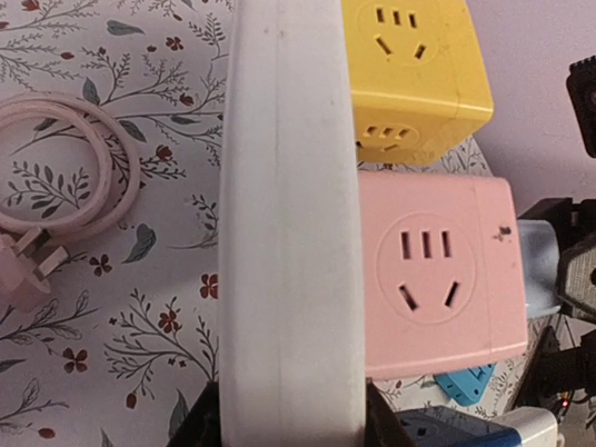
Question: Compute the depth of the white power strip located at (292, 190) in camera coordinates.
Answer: 3.1 inches

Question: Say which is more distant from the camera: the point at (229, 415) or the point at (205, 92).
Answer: the point at (205, 92)

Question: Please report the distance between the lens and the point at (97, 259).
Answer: 7.5 inches

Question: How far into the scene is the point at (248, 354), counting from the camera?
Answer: 2.8 inches

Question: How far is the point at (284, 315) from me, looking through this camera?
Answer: 2.9 inches

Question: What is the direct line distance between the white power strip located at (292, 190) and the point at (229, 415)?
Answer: 1.9 inches

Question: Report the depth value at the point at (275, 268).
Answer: 2.9 inches

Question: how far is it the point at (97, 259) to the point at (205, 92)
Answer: 6.2 inches

